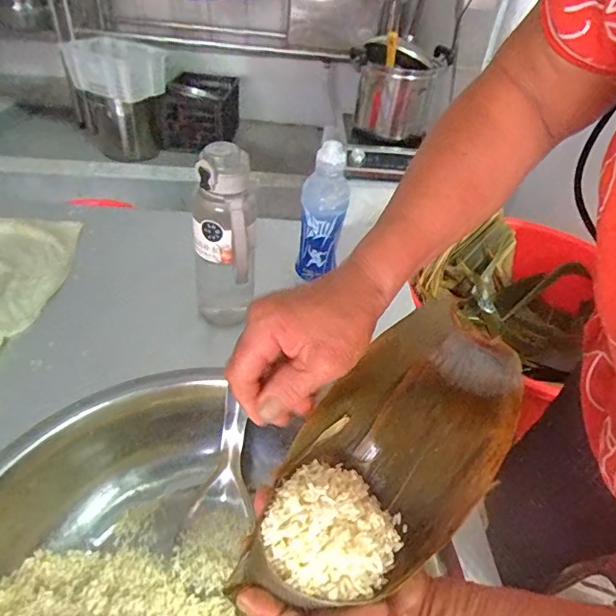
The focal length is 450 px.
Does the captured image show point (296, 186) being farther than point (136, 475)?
Yes

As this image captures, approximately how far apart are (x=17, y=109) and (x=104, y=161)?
2.821 ft

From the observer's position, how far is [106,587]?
38.0 cm

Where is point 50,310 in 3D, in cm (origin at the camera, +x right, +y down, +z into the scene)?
(-36.6, 0.4, 64.6)

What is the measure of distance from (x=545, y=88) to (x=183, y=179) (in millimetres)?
1555

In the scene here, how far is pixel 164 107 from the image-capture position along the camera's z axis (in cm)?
199.7

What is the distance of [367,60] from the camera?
1273mm

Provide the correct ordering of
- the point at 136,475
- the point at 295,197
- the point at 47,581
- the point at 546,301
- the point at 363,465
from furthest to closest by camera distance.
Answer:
the point at 295,197 > the point at 546,301 > the point at 136,475 > the point at 47,581 > the point at 363,465

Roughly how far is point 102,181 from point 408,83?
3.787 feet

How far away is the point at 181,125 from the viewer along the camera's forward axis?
2.113 metres

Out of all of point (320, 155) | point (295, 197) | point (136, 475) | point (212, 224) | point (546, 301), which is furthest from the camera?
point (295, 197)

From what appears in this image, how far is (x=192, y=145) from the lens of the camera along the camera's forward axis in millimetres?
2118

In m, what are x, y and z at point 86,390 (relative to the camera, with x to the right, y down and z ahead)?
(-0.297, 0.111, 0.609)

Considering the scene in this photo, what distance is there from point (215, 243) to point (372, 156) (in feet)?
2.969

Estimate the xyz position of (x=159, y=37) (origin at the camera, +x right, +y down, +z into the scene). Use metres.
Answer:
(-0.683, -1.248, 2.086)

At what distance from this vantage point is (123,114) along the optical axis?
2007mm

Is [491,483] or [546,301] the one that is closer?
[491,483]

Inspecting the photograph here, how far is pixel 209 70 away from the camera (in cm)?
238.0

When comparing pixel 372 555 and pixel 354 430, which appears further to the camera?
pixel 354 430

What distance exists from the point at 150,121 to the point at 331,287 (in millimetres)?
2032

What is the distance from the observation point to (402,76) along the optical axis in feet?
4.211

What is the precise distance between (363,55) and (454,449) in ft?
4.198

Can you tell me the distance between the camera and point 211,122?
7.159ft
